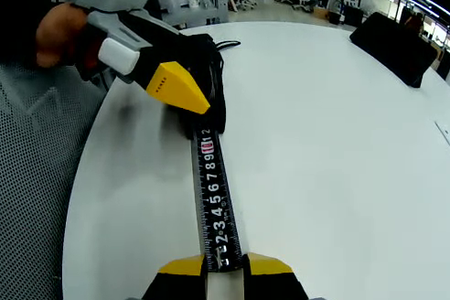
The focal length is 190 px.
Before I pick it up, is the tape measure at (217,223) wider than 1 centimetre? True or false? True
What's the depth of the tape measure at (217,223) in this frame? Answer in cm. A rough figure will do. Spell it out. Thirteen centimetres
